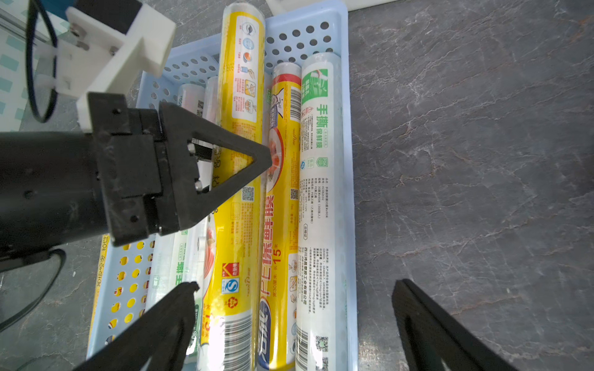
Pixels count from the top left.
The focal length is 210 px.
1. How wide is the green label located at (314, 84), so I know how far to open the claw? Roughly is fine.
~0.03 m
